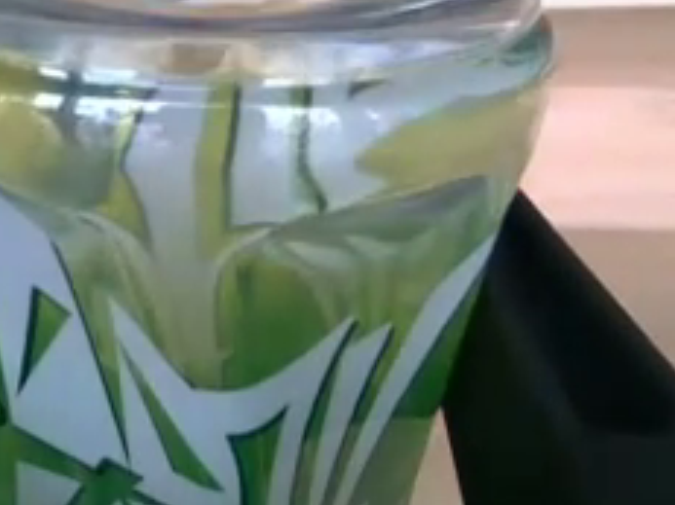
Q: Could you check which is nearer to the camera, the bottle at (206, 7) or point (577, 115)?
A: the bottle at (206, 7)
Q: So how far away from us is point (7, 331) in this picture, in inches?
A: around 3.3in
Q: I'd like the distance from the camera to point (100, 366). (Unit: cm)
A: around 8.5cm
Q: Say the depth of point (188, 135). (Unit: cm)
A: around 7.5cm
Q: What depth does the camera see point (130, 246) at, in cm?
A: around 7.9cm
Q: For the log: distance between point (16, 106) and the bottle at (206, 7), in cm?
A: around 1.7cm
